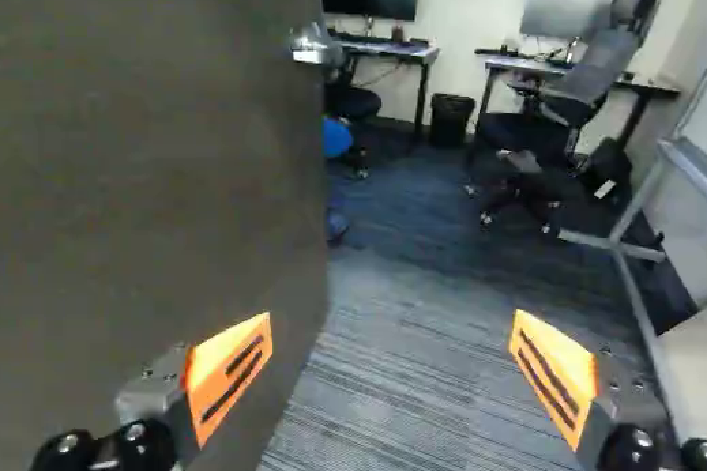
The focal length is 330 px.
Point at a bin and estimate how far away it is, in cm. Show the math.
Pixel: (450, 109)
Opposite edges: (432, 120), (466, 122)
Size in the image = √((466 − 432)² + (122 − 120)²) = 34 px
Physical size ≈ 29.6 cm
Distance = focal length × physical size / size in the image = 330 × 29.6 / 34 = 287.3 cm
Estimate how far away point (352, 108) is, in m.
2.033
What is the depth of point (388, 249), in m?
1.760
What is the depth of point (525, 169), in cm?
185.4
